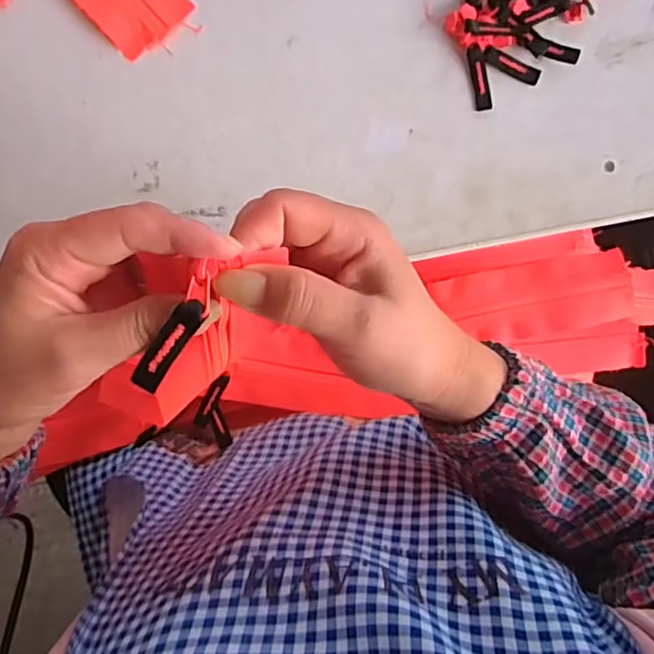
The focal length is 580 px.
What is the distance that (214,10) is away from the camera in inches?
16.97

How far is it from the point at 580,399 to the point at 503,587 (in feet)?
0.357

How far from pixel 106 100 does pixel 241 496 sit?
0.306 m

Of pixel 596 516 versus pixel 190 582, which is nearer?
pixel 190 582

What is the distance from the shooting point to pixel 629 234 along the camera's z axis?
2.677 feet

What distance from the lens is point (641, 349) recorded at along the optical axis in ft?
1.561

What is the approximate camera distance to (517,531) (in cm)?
33.8

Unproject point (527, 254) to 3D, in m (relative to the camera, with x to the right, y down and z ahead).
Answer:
(0.170, -0.061, 0.489)

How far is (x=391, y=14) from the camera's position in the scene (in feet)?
1.439

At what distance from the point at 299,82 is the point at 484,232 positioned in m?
0.184

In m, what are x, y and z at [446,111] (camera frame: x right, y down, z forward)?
(0.093, -0.167, 0.445)

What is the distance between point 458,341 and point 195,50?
31.4 centimetres

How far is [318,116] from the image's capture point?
44.2 cm

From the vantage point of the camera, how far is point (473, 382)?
276 millimetres

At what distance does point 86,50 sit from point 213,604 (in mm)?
391

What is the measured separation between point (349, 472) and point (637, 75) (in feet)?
1.251

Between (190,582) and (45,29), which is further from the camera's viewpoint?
(45,29)

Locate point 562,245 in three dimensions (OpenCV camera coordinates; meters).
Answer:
(0.200, -0.069, 0.488)

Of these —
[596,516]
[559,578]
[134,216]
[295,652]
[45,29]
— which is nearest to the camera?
[134,216]

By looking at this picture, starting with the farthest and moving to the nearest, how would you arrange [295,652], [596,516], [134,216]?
1. [596,516]
2. [295,652]
3. [134,216]

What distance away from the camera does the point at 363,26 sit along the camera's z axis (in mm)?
438

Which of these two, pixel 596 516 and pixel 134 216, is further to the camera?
pixel 596 516

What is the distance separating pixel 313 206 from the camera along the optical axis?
0.231 metres
